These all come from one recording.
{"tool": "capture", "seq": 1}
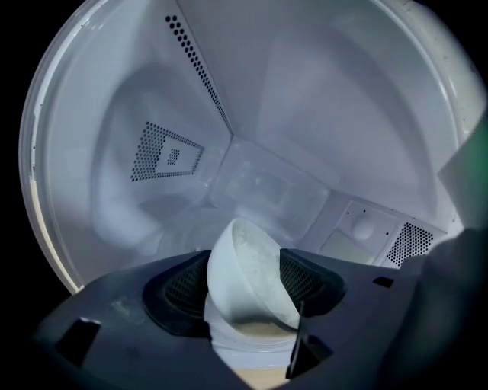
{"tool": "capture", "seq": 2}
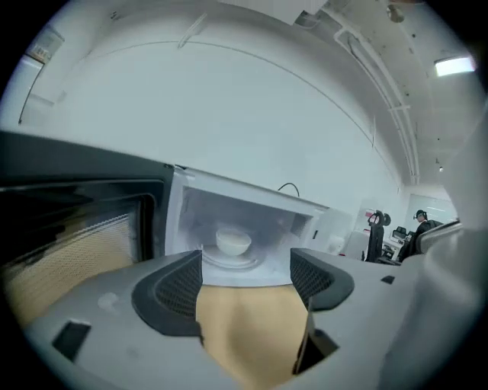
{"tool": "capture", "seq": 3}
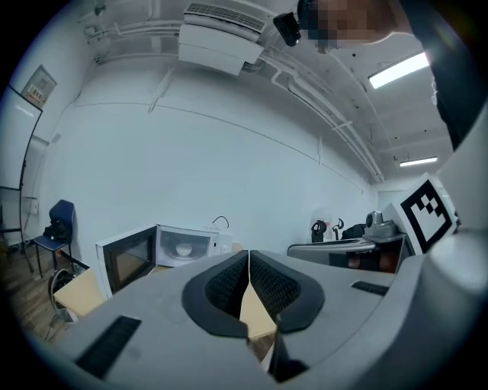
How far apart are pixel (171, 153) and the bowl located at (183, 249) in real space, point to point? roughly 0.90 m
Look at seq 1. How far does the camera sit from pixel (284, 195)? roughly 0.25 m
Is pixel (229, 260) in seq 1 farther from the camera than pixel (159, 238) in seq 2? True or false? false
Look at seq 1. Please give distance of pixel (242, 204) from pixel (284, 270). roughly 0.18 m
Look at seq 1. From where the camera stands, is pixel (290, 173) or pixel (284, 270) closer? pixel (284, 270)
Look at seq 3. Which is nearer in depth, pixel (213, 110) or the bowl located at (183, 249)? the bowl located at (183, 249)
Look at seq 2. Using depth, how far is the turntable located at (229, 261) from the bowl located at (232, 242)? roughly 0.05 m
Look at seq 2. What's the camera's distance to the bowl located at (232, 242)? roughly 0.26 m
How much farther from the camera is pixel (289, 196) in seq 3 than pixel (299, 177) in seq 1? 1.22 m
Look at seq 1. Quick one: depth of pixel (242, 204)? roughly 0.25 m
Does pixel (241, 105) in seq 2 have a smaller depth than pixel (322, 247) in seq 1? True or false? false
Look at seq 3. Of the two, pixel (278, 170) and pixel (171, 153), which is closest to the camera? pixel (171, 153)
